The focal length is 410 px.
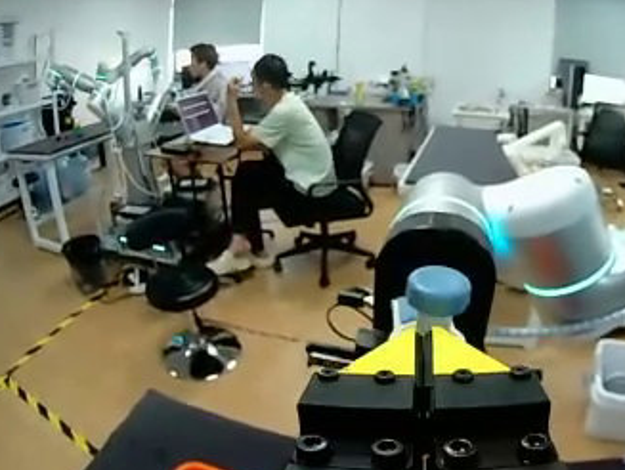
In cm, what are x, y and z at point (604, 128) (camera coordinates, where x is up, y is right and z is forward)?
(88.6, 251.0, 276.7)

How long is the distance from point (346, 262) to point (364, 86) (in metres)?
1.766

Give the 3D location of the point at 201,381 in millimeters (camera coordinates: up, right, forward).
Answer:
(-615, -492, 1602)

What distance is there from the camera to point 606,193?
3.069m

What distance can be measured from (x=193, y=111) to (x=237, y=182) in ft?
1.688

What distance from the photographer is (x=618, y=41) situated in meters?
3.447

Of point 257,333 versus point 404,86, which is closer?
point 257,333

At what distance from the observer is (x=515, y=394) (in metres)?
0.079

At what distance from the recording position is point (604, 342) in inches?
45.49

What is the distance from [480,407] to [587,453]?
149.1 centimetres

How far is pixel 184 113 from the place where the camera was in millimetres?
2177

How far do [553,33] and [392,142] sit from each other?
102.86 inches

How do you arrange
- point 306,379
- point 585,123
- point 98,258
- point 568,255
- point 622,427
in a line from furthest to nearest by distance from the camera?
point 585,123 > point 98,258 > point 306,379 > point 622,427 > point 568,255

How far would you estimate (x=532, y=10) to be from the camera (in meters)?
3.689

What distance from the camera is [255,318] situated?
1.989 meters

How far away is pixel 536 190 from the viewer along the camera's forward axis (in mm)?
314

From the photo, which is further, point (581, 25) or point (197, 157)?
point (581, 25)

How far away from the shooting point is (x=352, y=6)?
14.323ft

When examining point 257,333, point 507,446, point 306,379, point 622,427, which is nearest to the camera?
point 507,446

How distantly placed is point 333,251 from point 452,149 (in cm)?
107.8

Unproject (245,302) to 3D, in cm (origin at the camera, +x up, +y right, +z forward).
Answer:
(-35.8, -36.1, 211.2)

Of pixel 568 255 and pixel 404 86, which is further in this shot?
pixel 404 86

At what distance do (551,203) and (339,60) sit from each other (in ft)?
16.035
